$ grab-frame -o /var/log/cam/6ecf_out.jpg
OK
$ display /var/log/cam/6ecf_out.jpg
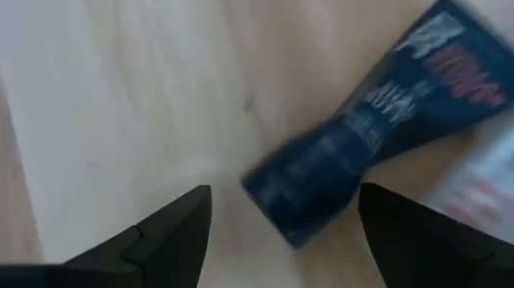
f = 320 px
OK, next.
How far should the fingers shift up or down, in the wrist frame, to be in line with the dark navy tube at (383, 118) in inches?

Up: 1.1 inches.

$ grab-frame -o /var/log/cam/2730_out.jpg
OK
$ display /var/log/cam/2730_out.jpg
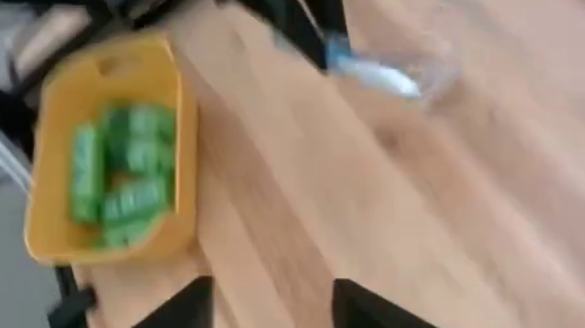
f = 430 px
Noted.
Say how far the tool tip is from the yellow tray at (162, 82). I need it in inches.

14.1 inches.

